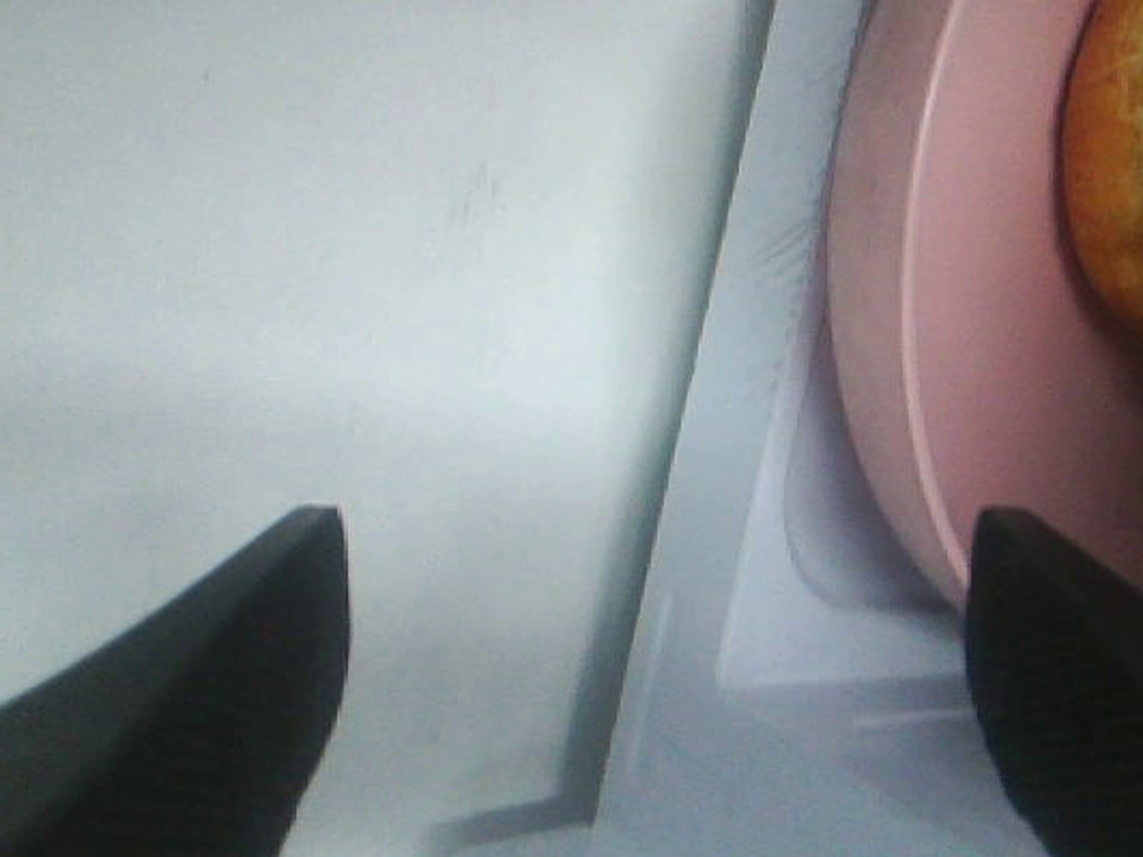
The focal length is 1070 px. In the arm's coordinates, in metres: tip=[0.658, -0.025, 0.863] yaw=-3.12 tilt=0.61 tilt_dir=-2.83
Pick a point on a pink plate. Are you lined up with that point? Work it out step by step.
Pink plate: pixel (1008, 258)
Where the gripper would land if it went straight down: (331, 366)
Gap right in the image ≈ 0.144 m
Gap up in the image ≈ 0.016 m
Image right, in the arm's axes = (cos(yaw), sin(yaw)) = (cos(-3.12), sin(-3.12)) = (-1.000, -0.022)
Image up, in the arm's axes = (-sin(yaw), cos(yaw)) = (0.022, -1.000)
Move = gap right · image right + gap up · image up = 0.144 · (-1.000, -0.022) + 0.016 · (0.022, -1.000) = (-0.144, -0.019) m
New position = tip + move = (0.658, -0.025) + (-0.144, -0.019) = (0.514, -0.044) m
Length of the move = √((-0.144)² + (-0.019)²) = 0.145 m
Lined up (within 0.02 m)? 0.145 ≥ 0.02, so no
